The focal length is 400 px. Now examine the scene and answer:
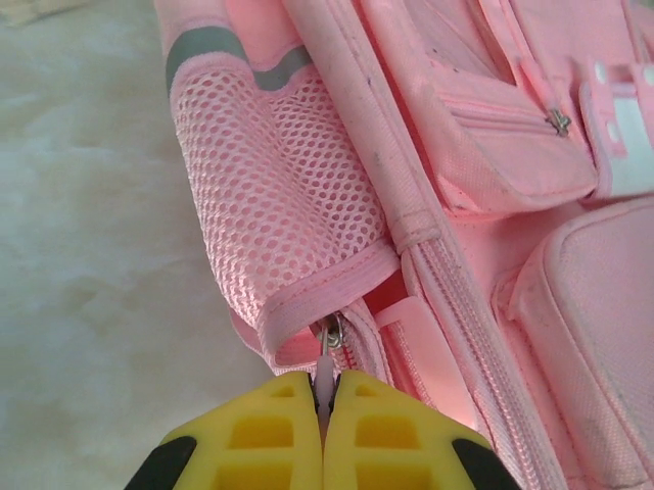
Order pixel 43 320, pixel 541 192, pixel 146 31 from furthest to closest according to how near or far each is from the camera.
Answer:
pixel 146 31 > pixel 43 320 > pixel 541 192

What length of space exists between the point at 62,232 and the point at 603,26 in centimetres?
32.8

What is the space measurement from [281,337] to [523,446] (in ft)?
0.217

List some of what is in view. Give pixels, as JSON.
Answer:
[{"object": "mesh side pocket", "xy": [266, 194]}]

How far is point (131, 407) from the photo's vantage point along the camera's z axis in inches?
6.87

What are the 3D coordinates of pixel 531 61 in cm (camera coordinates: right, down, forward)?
(10.4, -9.2, 19.6)

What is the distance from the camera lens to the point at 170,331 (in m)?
0.188

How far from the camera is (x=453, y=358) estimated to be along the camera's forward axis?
99 mm

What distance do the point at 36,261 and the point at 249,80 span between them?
13.9cm

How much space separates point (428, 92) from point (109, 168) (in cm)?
16.2

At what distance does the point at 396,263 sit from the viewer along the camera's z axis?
0.106 metres

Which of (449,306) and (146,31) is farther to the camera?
(146,31)

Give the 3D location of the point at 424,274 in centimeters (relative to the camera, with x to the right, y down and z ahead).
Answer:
(2.7, 0.7, 10.2)

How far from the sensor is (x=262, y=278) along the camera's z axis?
98 mm

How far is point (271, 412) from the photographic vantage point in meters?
0.072

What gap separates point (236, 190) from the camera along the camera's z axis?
0.340 feet

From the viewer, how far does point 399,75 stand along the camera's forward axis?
12.6 cm
